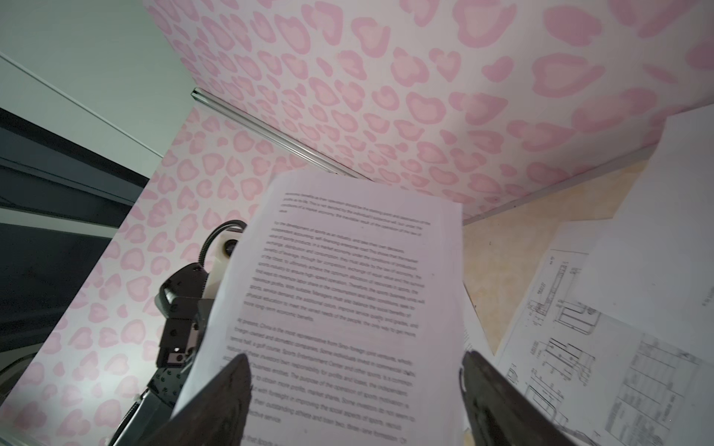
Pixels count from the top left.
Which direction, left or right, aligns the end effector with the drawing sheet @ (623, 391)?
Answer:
right
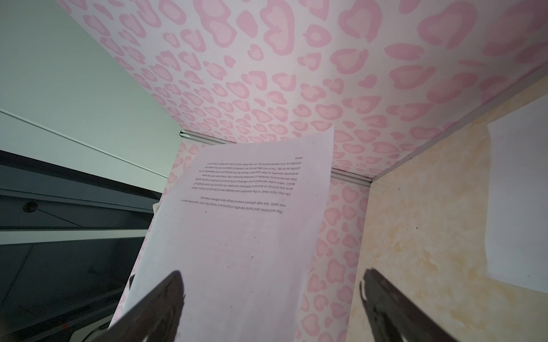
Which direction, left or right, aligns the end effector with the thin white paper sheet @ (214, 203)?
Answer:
left
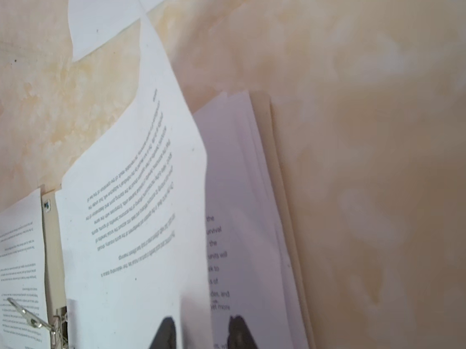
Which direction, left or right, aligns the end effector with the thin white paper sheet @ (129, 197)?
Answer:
left
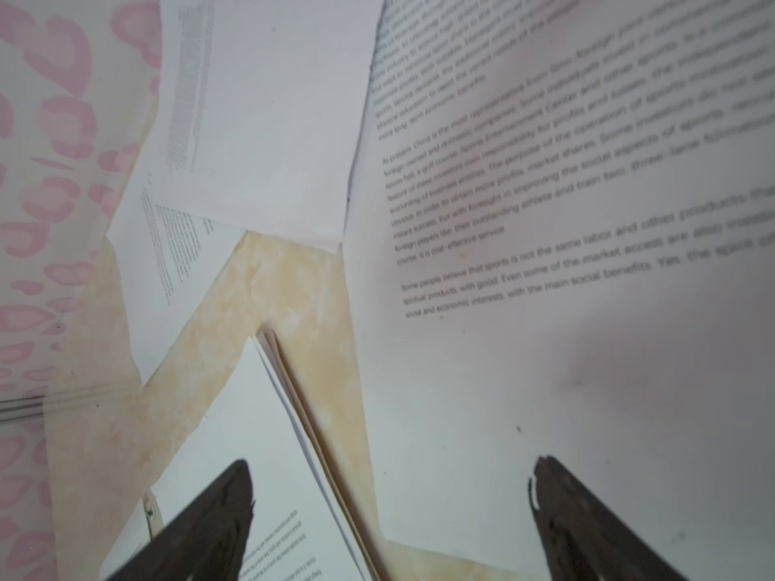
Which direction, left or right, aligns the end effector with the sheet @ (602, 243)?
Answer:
right
